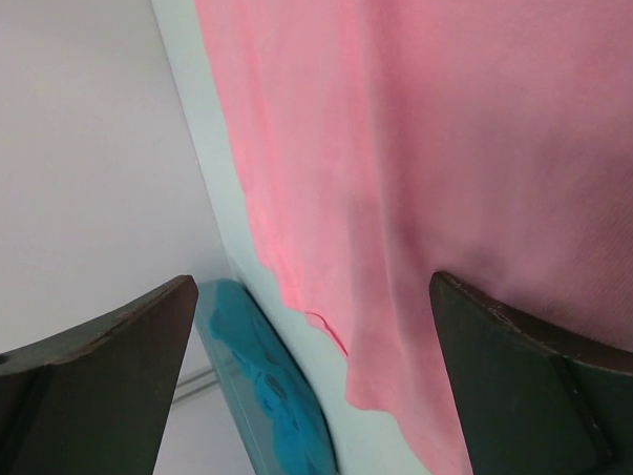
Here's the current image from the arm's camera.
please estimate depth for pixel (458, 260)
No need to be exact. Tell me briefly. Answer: Close to 14 cm.
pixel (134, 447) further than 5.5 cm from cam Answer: yes
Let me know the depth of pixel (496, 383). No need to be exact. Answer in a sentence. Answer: Its depth is about 10 cm.
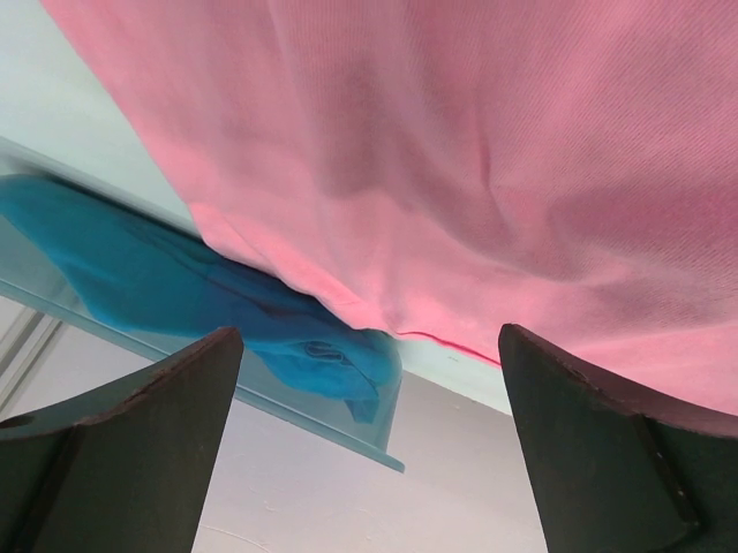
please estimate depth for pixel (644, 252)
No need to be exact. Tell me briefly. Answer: Close to 11 cm.
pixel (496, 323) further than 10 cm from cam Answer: yes
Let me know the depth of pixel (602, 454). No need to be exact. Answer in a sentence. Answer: Its depth is about 8 cm.
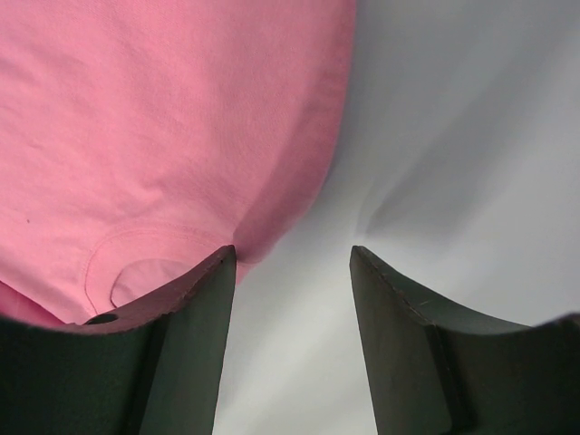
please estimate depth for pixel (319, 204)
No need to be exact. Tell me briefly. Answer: Close to 15 cm.
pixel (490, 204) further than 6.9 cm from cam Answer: yes
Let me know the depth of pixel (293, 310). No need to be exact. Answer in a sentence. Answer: Its depth is about 19 cm.
